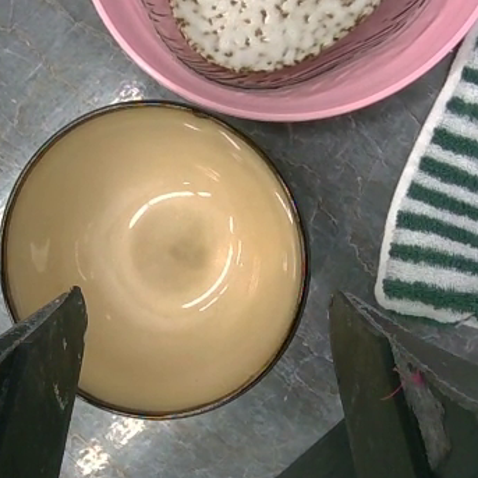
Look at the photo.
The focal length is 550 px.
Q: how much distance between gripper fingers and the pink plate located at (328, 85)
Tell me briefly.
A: The pink plate is 14.7 cm away.
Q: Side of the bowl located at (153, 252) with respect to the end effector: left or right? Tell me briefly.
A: From what I can see, left.
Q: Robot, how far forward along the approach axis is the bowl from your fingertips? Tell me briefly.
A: 9.1 cm in the pointing direction.
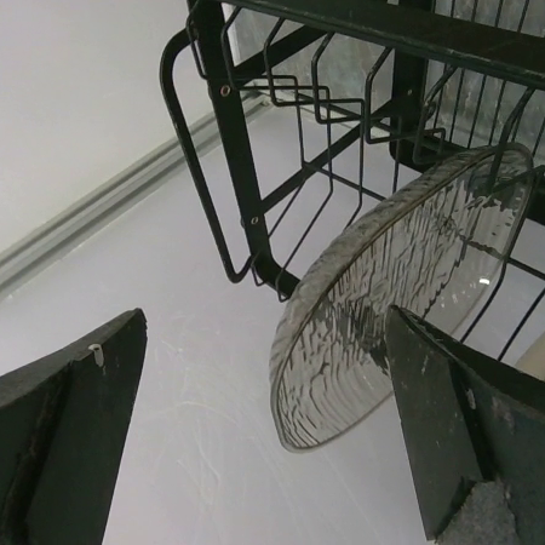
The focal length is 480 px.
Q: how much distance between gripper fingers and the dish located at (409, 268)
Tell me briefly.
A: The dish is 9.1 cm away.
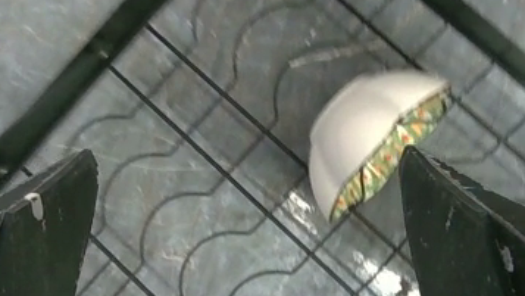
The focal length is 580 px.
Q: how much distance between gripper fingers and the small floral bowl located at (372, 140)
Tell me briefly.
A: The small floral bowl is 14.3 cm away.
